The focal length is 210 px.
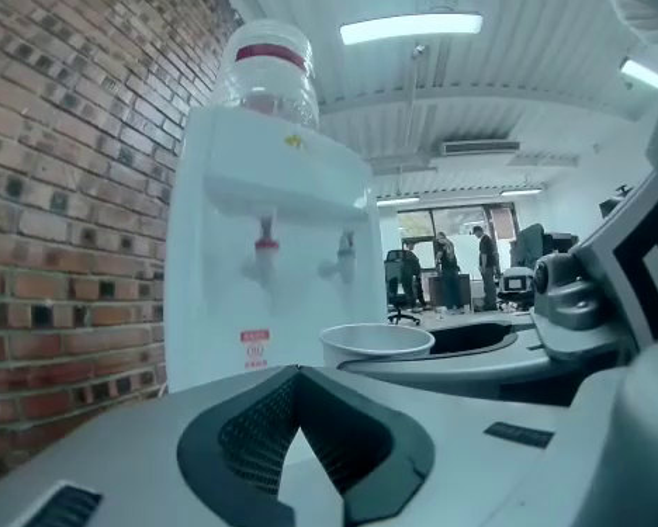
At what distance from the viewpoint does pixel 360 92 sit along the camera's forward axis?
2120 mm

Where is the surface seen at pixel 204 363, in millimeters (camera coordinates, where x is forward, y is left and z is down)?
(169, 114, 96)

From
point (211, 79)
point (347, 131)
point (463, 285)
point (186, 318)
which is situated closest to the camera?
point (186, 318)

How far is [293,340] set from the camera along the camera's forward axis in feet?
0.798

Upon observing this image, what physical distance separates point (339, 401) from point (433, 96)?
3.119 m

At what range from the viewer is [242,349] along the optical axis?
20.3 cm

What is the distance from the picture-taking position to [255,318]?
0.217 m

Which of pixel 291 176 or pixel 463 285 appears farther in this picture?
pixel 463 285

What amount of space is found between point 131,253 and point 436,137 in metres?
3.951

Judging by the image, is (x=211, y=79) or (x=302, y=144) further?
(x=211, y=79)

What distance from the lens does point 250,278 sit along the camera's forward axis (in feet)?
0.720

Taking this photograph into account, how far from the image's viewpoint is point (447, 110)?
2.385m

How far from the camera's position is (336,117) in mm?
2339

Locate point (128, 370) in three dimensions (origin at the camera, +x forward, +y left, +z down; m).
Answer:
(0.357, 0.480, 0.274)

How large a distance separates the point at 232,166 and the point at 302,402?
210 mm

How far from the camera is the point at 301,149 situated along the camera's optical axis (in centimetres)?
24.3

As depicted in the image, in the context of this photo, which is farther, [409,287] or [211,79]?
[409,287]

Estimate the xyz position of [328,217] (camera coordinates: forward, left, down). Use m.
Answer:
(0.278, 0.000, -0.062)

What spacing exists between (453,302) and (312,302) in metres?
4.525

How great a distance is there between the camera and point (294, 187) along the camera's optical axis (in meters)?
0.232

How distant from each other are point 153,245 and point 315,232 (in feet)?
1.647

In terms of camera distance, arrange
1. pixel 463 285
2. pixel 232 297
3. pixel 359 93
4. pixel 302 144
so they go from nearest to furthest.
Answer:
pixel 232 297 < pixel 302 144 < pixel 359 93 < pixel 463 285

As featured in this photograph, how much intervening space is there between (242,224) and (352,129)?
3.222 metres
